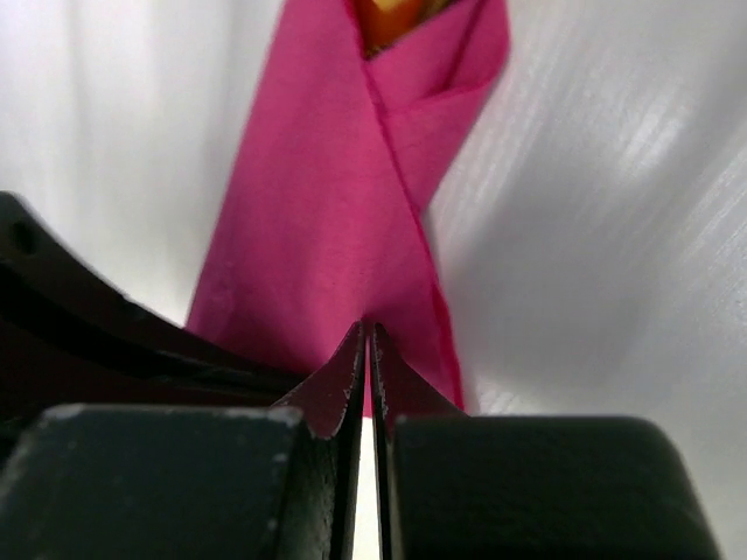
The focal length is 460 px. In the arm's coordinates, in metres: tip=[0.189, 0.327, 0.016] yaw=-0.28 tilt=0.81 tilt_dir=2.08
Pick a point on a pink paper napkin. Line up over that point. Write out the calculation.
Pink paper napkin: at (351, 142)
Spot straight below the gripper: (374, 330)
Offset right in the picture ≈ -0.003 m
Offset up in the picture ≈ 0.060 m
Picture right, in the arm's axes = (cos(yaw), sin(yaw)) = (cos(-0.28), sin(-0.28)) = (0.961, -0.276)
Picture up, in the arm's axes = (-sin(yaw), cos(yaw)) = (0.276, 0.961)
Move = offset right × picture right + offset up × picture up = -0.003 × (0.961, -0.276) + 0.060 × (0.276, 0.961) = (0.014, 0.058) m
Target = tip + move = (0.189, 0.327) + (0.014, 0.058) = (0.203, 0.385) m
Distance to move = √(0.014² + 0.058²) = 0.060 m
Lined up before the move (within 0.02 m)? 0.060 ≥ 0.02, so no
